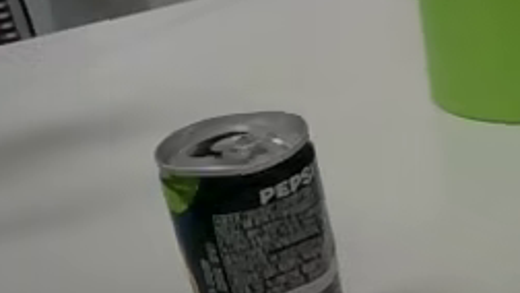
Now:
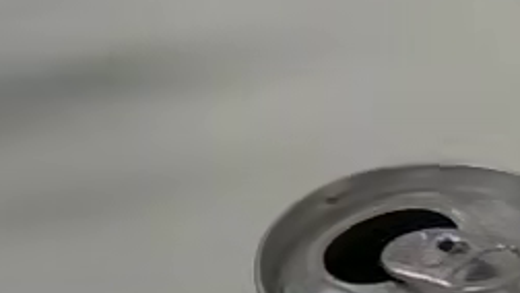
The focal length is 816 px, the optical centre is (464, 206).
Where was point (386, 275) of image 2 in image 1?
[212, 152]
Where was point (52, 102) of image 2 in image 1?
[27, 156]
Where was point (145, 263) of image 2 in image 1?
[107, 239]
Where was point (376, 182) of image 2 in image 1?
[213, 122]
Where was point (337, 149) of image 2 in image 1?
hidden
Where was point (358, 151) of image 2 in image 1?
hidden
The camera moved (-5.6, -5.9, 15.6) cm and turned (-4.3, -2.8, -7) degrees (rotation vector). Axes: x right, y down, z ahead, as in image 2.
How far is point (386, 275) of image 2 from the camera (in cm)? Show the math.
In image 1: (212, 152)
Lens distortion: small
Without the rotation = (212, 152) rotated by (4.3, 2.8, 7) degrees = (265, 63)
Parallax in y = 63 - 275 = -212 px
Pixels from centre = 63 - 206 = -143 px
Depth = (focal length * move down - pixels from centre * move ahead) / parallax = (816 * (-5.9) - (-143) * 15.6) / (-212) = (-4814.4 - (-2230.8)) / (-212) = -2583.6 / (-212) = 12.2 cm
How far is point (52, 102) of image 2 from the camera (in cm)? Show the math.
In image 1: (27, 156)
Lens distortion: too large to triangulate
Estimated depth: about 41.6 cm
